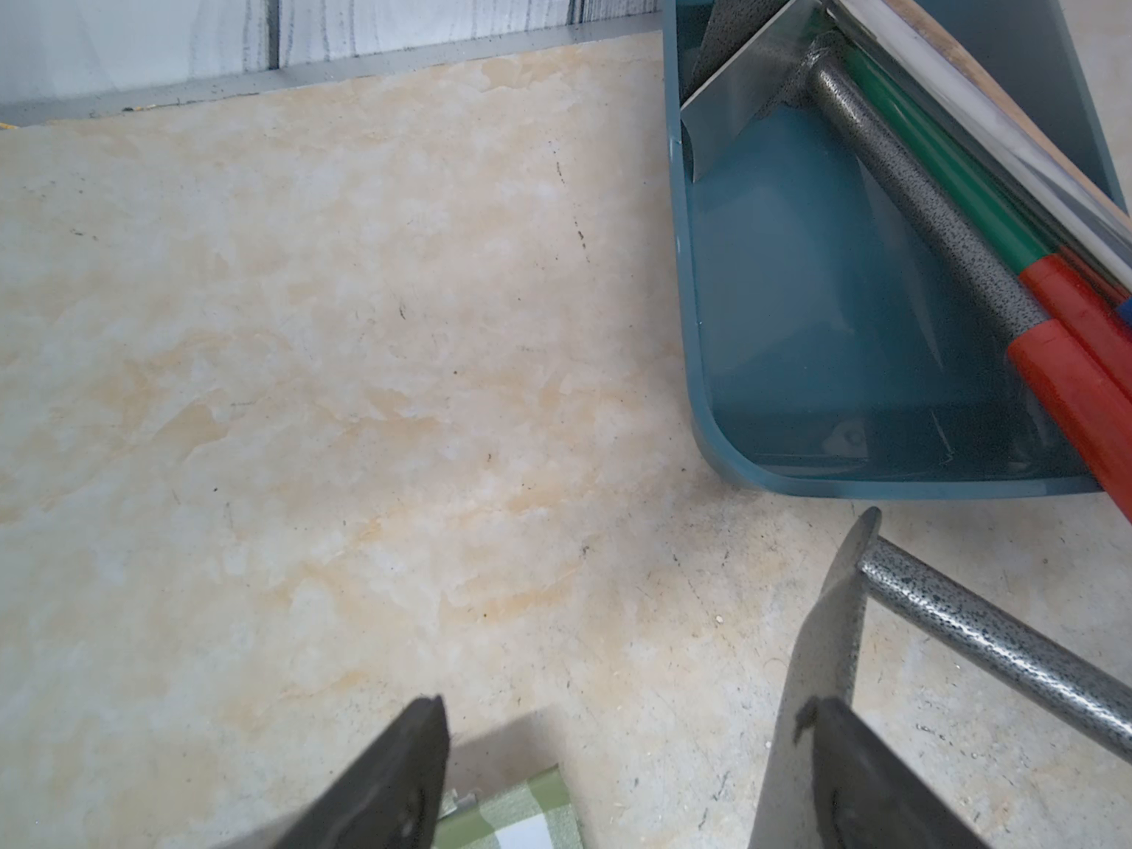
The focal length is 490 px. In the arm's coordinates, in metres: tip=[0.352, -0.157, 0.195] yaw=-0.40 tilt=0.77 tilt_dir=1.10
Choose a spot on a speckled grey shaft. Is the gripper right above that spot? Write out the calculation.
Speckled grey shaft: pixel (931, 211)
Going straight down, the gripper lands at: (590, 639)
Offset right in the image ≈ 0.176 m
Offset up in the image ≈ 0.203 m
Image right, in the arm's axes = (cos(yaw), sin(yaw)) = (cos(-0.40), sin(-0.40)) = (0.921, -0.389)
Image up, in the arm's axes = (-sin(yaw), cos(yaw)) = (0.389, 0.921)
Move = offset right × image right + offset up × image up = 0.176 × (0.921, -0.389) + 0.203 × (0.389, 0.921) = (0.241, 0.118) m
New position = tip + move = (0.352, -0.157) + (0.241, 0.118) = (0.593, -0.039) m
Length of the move = √(0.241² + 0.118²) = 0.268 m
Lined up (within 0.02 m)? 0.268 ≥ 0.02, so no
